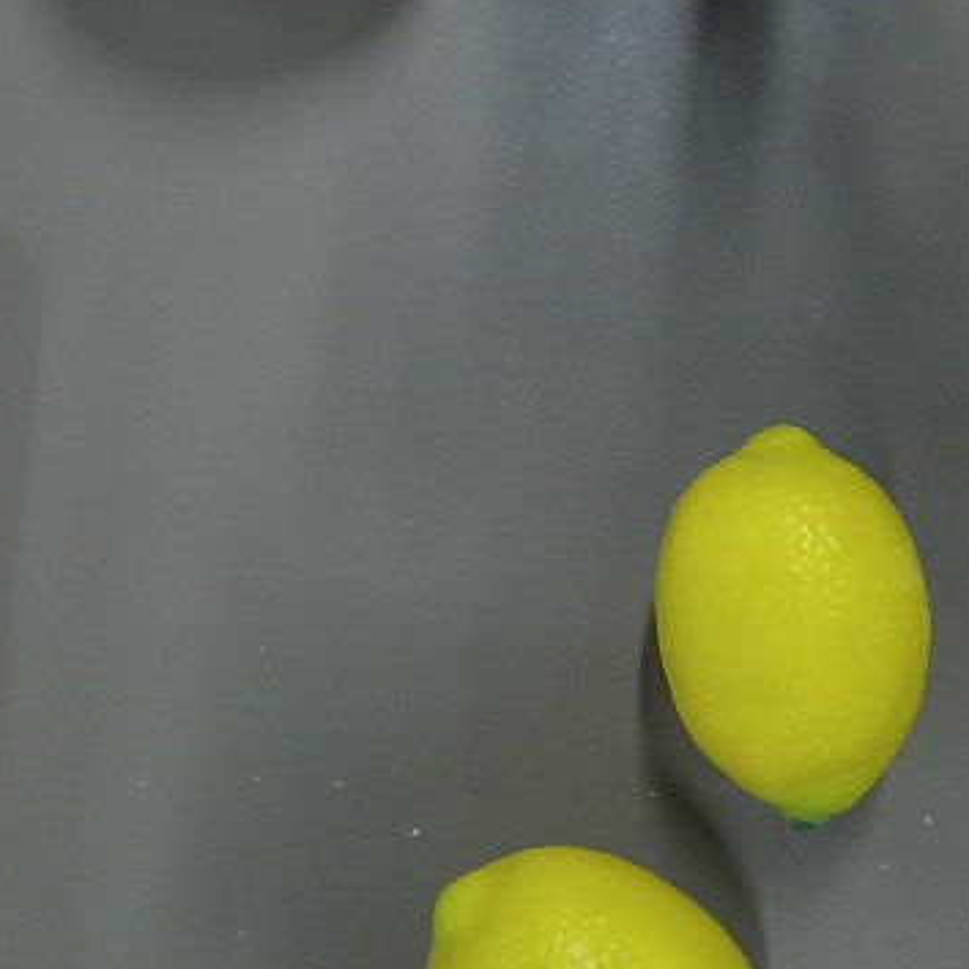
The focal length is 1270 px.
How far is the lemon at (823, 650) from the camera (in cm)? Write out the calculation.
Actual span ~ 7.3 cm
Edges: (676, 504), (907, 734)
Apparent span = sqrt((907 - 676)**2 + (734 - 504)**2) = 326 px
Distance from the camera = focal length * actual span / apparent span = 1270 * 7.3 / 326 = 28.4 cm
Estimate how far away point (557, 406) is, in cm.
36.0
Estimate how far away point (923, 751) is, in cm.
33.4
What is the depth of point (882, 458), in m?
0.348
